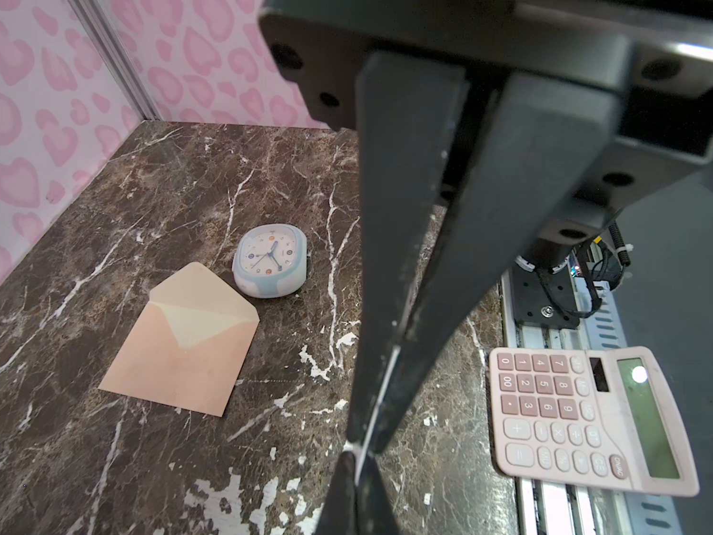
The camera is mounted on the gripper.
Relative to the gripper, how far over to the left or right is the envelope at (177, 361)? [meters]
0.208 meters to the left

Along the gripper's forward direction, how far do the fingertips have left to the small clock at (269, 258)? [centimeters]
32.6 centimeters

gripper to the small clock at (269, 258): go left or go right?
left

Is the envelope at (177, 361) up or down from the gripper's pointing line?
down

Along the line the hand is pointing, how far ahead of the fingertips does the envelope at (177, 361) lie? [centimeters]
24.7 centimeters

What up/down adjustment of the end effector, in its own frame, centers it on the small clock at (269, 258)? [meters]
0.070 meters down

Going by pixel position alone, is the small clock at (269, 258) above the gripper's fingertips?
yes

